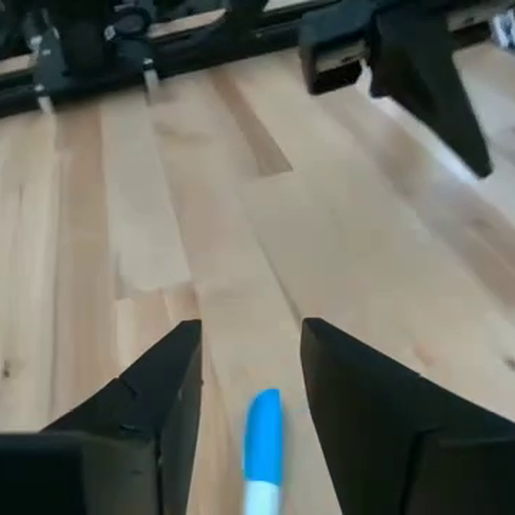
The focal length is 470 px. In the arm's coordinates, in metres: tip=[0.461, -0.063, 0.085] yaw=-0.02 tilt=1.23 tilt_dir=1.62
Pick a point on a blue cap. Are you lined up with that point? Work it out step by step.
Blue cap: pixel (263, 435)
Going straight down, the gripper lands at: (288, 495)
Gap right in the picture ≈ -0.006 m
Gap up in the picture ≈ 0.022 m
Picture right, in the arm's axes = (cos(yaw), sin(yaw)) = (cos(-0.02), sin(-0.02)) = (1.000, -0.020)
Picture up, in the arm's axes = (-sin(yaw), cos(yaw)) = (0.020, 1.000)
Move = gap right · picture right + gap up · picture up = -0.006 · (1.000, -0.020) + 0.022 · (0.020, 1.000) = (-0.006, 0.022) m
New position = tip + move = (0.461, -0.063) + (-0.006, 0.022) = (0.455, -0.041) m
Distance to move = √((-0.006)² + 0.022²) = 0.023 m
Lined up (within 0.02 m)? 0.023 ≥ 0.02, so no
